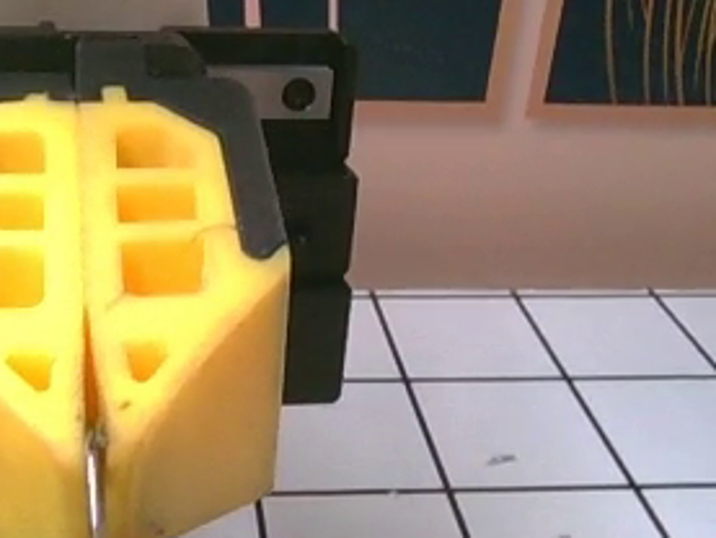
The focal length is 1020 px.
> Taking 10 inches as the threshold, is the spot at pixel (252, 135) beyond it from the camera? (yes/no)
no
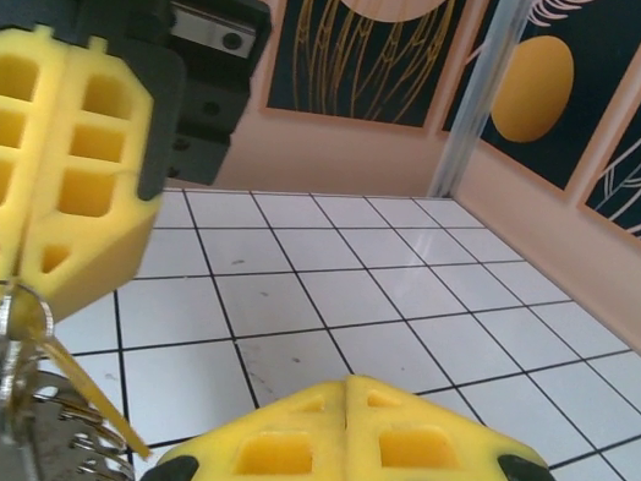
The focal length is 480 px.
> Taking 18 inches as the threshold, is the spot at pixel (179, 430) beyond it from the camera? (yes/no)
no
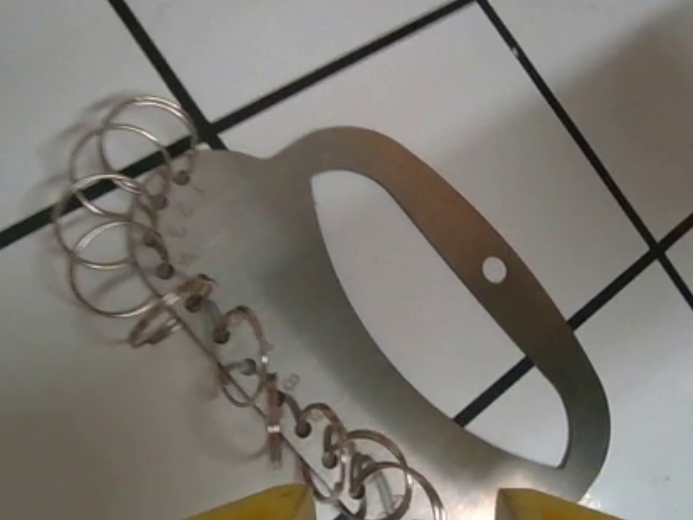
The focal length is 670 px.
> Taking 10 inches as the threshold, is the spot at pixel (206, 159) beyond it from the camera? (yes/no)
no
